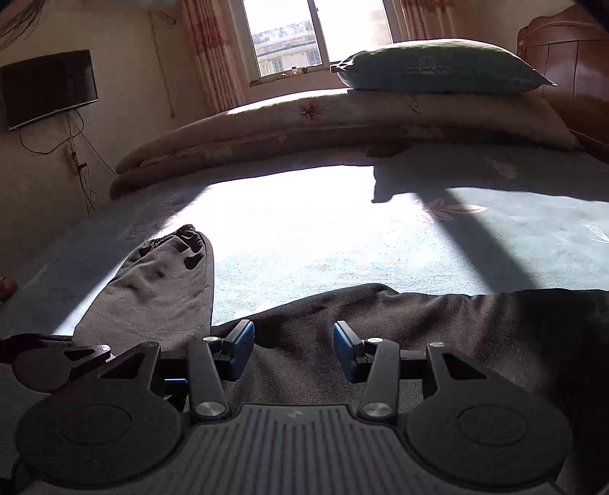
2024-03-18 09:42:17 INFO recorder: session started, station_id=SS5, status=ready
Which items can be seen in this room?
A bed, a pillow, a folded quilt, dark clothing, a wall-mounted television, a window and curtains are in view.

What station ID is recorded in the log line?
SS5

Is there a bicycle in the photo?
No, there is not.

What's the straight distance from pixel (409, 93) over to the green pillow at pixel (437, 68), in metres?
It comes to 0.119 metres.

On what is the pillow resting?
The pillow is resting on top of the folded quilt.

